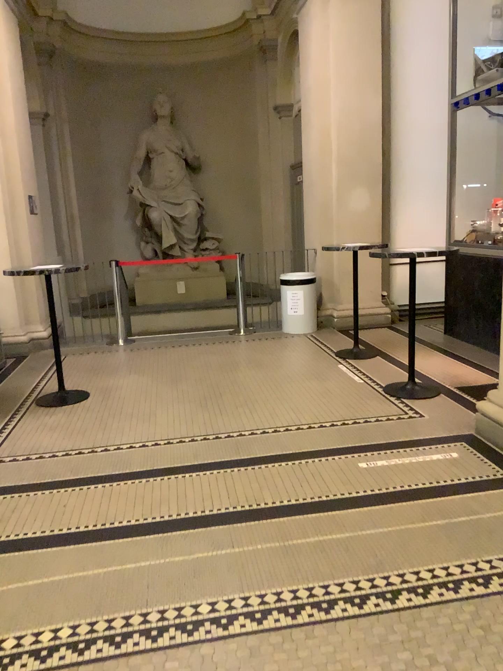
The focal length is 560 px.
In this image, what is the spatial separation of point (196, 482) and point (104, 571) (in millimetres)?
823

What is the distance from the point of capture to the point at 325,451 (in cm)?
338

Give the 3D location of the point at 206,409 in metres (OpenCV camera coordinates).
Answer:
(-0.33, 0.61, 4.21)

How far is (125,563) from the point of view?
2.35 meters

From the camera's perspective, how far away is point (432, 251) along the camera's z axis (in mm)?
4215

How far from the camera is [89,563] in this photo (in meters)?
2.37

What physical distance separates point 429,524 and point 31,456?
2.39 m

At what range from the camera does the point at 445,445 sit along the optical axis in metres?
3.36

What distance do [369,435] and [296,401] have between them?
835mm

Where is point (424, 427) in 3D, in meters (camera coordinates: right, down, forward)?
(1.14, 0.65, 3.65)

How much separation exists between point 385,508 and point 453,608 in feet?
2.36

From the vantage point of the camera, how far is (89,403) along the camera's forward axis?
4.44 meters

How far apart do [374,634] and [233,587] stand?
56 centimetres

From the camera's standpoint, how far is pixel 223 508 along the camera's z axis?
108 inches

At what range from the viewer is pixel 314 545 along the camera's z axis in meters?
2.41

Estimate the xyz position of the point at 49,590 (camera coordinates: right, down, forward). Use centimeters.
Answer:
(-79, 103, 220)

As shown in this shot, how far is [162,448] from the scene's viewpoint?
140 inches
